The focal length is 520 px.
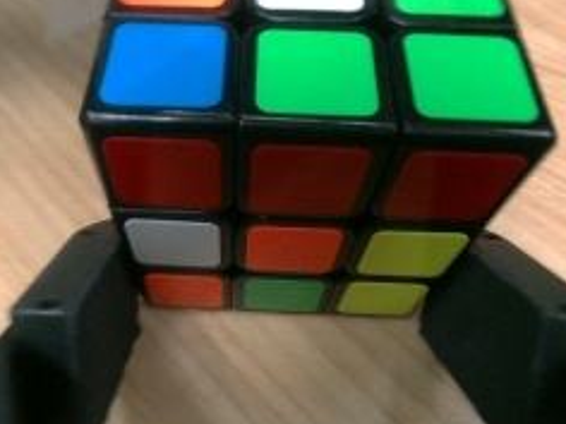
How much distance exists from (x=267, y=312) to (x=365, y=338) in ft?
0.067

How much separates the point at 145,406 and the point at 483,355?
5.9 cm

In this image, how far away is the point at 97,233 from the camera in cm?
8.2

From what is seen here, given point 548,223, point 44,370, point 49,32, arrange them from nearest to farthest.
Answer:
point 44,370 → point 548,223 → point 49,32

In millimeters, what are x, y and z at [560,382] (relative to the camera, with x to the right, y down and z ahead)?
(34, 21, 66)

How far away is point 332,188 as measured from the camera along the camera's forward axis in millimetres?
63

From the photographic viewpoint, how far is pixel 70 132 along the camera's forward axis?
0.419ft

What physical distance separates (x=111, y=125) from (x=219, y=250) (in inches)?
1.08

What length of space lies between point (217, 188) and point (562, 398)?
0.050m

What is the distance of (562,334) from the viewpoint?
0.065 metres

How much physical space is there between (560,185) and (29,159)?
5.04 inches

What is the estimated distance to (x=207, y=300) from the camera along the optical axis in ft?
0.329

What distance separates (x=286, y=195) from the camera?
0.064 meters

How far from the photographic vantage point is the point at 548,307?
0.215 feet

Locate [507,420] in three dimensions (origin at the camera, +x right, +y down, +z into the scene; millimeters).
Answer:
(30, 28, 72)

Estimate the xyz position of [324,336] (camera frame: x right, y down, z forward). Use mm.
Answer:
(8, 25, 106)

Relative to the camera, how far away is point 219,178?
61 millimetres

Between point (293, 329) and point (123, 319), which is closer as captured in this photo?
point (123, 319)

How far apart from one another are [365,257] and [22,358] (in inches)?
1.90

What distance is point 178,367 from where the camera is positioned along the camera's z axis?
99 mm

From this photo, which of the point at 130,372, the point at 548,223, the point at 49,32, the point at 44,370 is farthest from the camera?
the point at 49,32

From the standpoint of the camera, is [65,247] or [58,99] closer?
[65,247]

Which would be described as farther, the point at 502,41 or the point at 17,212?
the point at 17,212
